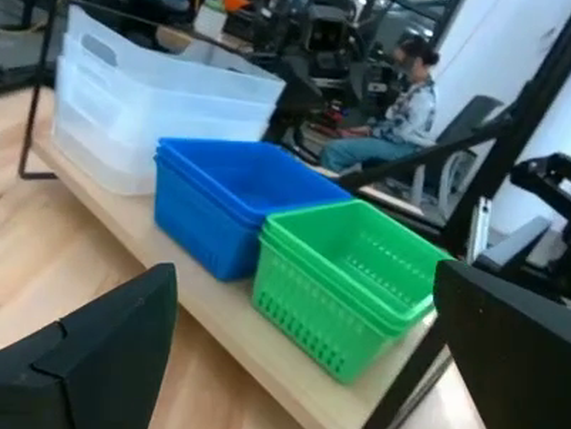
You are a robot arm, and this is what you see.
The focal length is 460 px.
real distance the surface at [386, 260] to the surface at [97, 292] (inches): 10
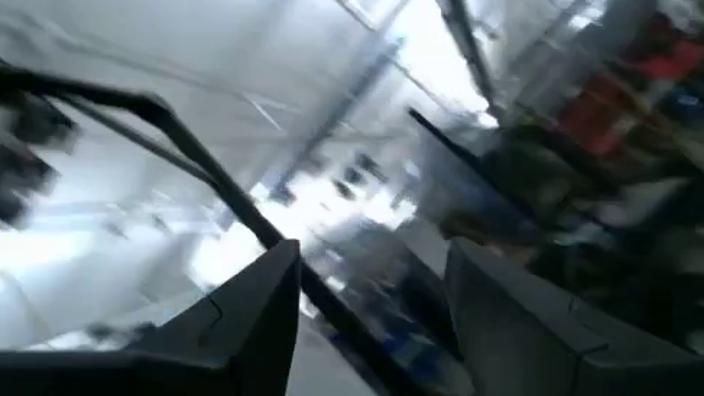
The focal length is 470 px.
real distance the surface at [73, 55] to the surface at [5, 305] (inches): 62
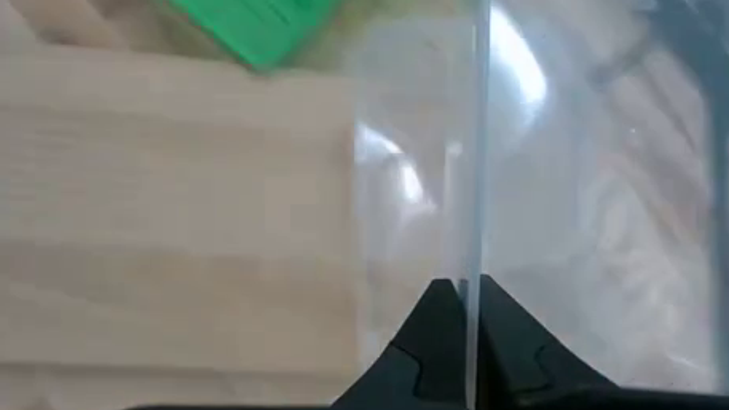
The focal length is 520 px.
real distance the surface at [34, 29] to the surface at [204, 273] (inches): 9
